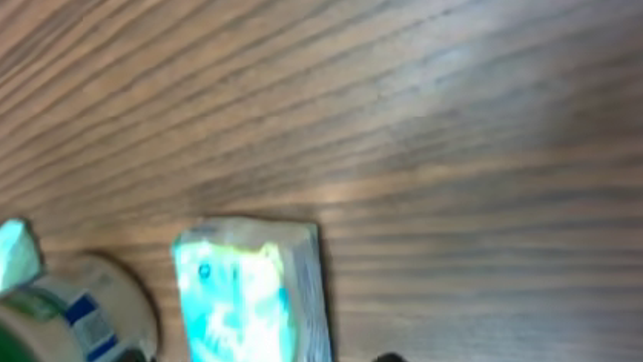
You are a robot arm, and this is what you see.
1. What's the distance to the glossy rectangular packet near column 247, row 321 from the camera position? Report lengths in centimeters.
16.5cm
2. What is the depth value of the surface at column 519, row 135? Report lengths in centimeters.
14.8cm
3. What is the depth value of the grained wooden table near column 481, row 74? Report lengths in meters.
0.147m
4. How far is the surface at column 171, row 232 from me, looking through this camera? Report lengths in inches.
8.1in
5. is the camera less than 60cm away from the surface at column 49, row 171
yes
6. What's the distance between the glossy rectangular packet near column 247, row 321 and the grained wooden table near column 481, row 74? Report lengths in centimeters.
10.6cm
